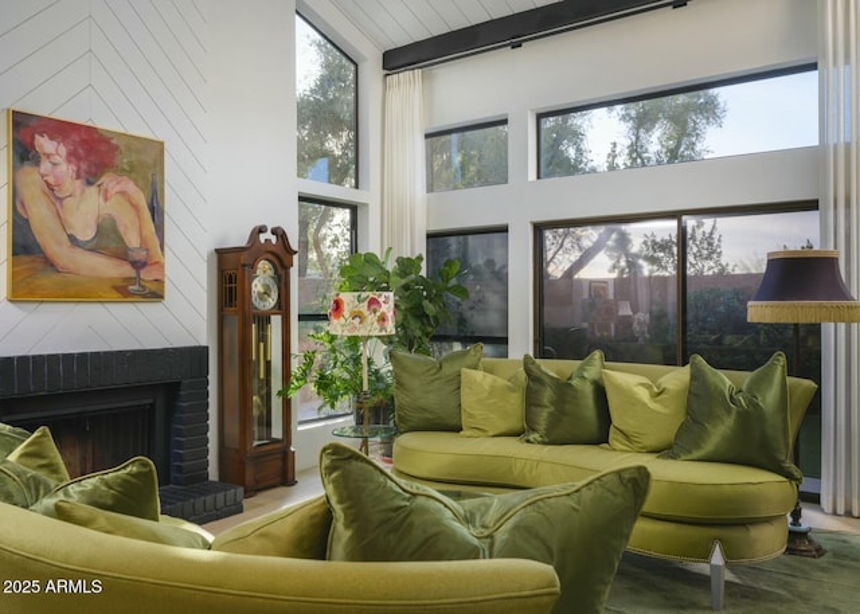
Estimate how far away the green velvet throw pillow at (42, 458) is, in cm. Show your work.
Edges: (25, 439), (65, 483)
Physical span ≈ 15.6 cm
Span in the image = √((65 − 25)² + (483 − 439)²) = 59 px
Focal length ≈ 640 px
Distance from the camera = focal length × physical span ÷ span in the image = 640 × 15.6 ÷ 59 = 169.2 cm
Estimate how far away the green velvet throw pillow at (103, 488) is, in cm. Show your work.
Edges: (30, 507), (160, 511)
Physical span ≈ 25.8 cm
Span in the image = √((160 − 30)² + (511 − 507)²) = 130 px
Distance from the camera = focal length × physical span ÷ span in the image = 640 × 25.8 ÷ 130 = 127.0 cm
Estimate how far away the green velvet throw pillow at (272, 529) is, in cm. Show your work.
Edges: (213, 540), (327, 548)
Physical span ≈ 19.3 cm
Span in the image = √((327 − 213)² + (548 − 540)²) = 114 px
Distance from the camera = focal length × physical span ÷ span in the image = 640 × 19.3 ÷ 114 = 108.4 cm
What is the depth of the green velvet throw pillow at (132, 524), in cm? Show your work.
Edges: (53, 510), (211, 544)
Physical span ≈ 26.9 cm
Span in the image = √((211 − 53)² + (544 − 510)²) = 162 px
Distance from the camera = focal length × physical span ÷ span in the image = 640 × 26.9 ÷ 162 = 106.3 cm
